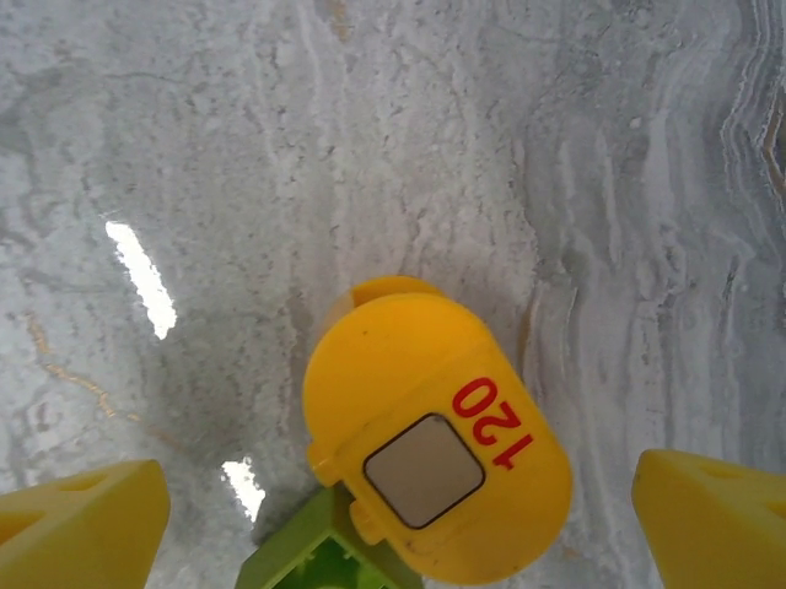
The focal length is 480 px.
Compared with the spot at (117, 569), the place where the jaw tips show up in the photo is higher.
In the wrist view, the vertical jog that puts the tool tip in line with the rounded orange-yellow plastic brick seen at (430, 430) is 0.01 meters up.
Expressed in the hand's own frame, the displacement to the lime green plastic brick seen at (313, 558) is 0.02 meters left, 0.03 meters down and 0.00 meters forward.
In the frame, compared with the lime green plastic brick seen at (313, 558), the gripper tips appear higher.
